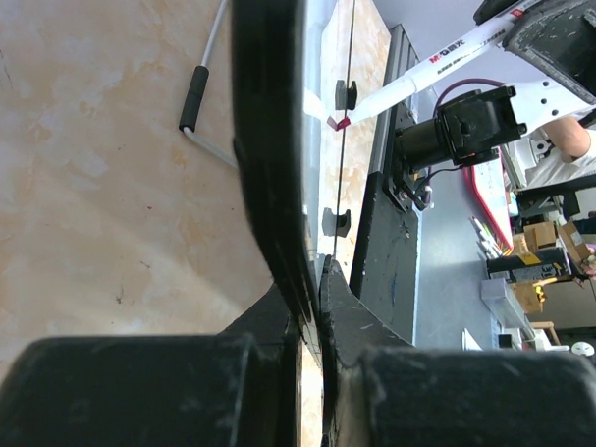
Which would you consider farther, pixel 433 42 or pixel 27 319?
pixel 433 42

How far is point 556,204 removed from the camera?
288.3 centimetres

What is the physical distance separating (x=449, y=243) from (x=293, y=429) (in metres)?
0.615

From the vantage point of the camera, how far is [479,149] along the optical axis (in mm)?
454

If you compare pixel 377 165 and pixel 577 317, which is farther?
pixel 577 317

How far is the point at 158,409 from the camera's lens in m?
0.031

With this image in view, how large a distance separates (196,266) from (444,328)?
412 mm

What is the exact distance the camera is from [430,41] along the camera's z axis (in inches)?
28.41

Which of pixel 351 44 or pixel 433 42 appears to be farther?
pixel 433 42

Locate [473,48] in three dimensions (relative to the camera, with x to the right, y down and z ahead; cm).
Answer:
(6.9, -6.9, 14.7)

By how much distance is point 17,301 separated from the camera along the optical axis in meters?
0.165

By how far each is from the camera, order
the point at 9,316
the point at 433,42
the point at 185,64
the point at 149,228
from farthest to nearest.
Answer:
the point at 433,42, the point at 185,64, the point at 149,228, the point at 9,316

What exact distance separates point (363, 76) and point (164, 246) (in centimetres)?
40.1

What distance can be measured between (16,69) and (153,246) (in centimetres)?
10.7

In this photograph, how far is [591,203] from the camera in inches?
107.62

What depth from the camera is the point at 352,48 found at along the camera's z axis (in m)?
0.508

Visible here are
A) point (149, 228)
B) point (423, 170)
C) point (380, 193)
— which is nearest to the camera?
point (149, 228)

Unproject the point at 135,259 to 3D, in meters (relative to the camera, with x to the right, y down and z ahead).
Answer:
(-0.088, 0.020, 0.209)

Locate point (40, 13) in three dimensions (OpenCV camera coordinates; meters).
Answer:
(-0.132, -0.108, 0.198)

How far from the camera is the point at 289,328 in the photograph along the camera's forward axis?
0.083m

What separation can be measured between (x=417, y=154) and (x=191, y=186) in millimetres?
356

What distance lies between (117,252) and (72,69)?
0.101m

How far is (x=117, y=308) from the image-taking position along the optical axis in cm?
19.6
